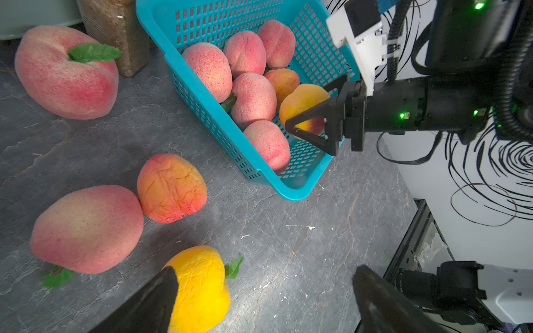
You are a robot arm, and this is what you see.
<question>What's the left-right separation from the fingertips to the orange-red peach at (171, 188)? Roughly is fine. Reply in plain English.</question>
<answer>Should be 0.09 meters left.</answer>
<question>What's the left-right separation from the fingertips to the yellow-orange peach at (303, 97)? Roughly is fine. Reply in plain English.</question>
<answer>Should be 0.05 meters right.</answer>
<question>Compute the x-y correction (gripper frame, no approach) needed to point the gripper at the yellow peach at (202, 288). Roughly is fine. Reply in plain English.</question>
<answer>Go 0.06 meters left and 0.08 meters down.</answer>
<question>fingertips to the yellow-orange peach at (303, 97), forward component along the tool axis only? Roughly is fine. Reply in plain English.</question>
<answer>I'd say 0.21 meters.</answer>
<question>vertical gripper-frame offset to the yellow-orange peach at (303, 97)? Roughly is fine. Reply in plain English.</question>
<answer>That's 0.05 meters up, gripper frame.</answer>
